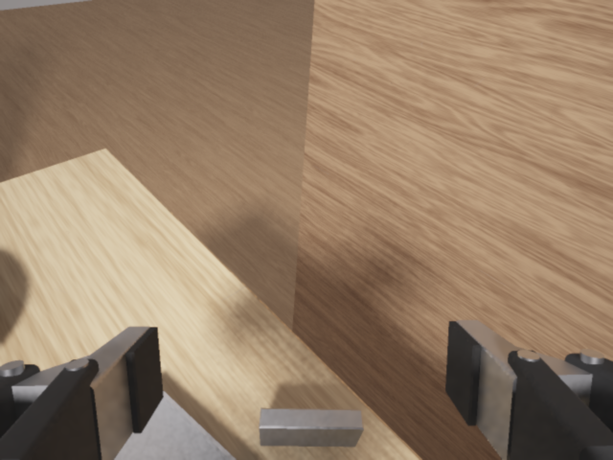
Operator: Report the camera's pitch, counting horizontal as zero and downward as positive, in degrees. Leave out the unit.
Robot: 44
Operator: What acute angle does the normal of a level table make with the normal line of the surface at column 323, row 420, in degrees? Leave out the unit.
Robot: 0
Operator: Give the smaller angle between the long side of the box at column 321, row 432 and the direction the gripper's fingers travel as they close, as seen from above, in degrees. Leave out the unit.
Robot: 1
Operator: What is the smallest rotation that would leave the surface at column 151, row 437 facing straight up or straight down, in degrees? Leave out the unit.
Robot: 0
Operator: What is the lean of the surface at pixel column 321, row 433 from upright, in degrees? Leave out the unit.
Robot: 1
